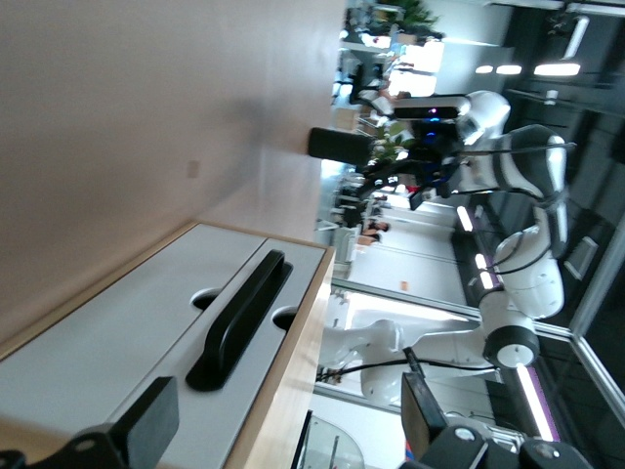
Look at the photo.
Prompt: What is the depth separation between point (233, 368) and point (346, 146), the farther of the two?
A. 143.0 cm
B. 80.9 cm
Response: B

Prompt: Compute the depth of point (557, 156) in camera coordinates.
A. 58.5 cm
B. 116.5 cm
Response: A

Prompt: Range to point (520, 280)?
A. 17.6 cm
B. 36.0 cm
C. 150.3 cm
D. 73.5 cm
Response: D

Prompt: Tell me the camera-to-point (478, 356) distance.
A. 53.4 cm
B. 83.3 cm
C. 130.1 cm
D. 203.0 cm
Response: B

